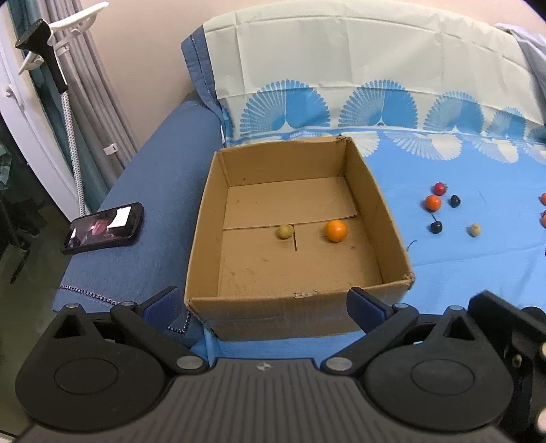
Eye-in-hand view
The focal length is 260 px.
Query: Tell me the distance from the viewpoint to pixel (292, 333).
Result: 13.8 in or so.
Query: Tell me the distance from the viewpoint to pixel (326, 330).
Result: 13.7 in or so.
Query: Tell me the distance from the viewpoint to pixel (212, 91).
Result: 26.4 in or so.
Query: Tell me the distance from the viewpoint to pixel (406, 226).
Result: 18.5 in or so.
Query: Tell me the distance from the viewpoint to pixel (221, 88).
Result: 25.9 in or so.
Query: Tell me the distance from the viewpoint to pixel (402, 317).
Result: 3.2 in or so.
